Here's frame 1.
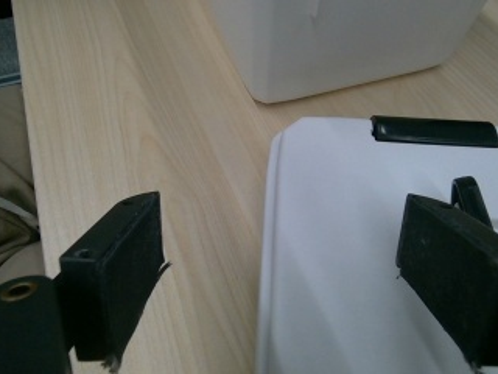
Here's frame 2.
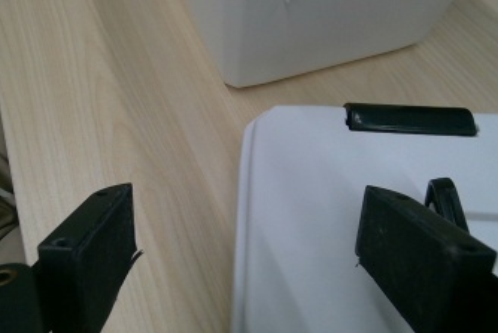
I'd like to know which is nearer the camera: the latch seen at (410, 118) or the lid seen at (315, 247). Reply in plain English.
I'd say the lid.

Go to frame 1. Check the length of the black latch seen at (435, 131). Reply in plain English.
About 2.7 inches, I think.

